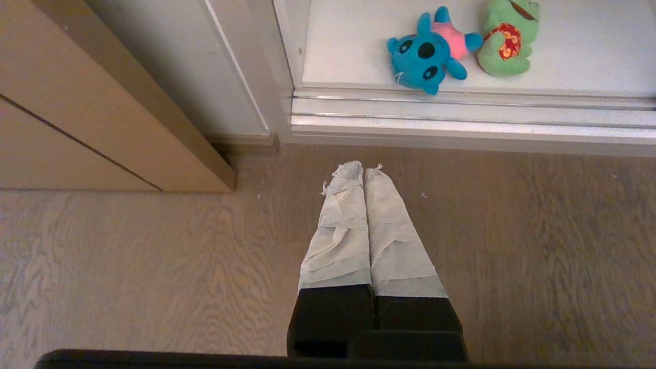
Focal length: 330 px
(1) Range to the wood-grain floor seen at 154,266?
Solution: 0.707 m
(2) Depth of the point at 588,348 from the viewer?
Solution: 0.619 m
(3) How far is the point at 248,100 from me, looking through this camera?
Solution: 0.595 m
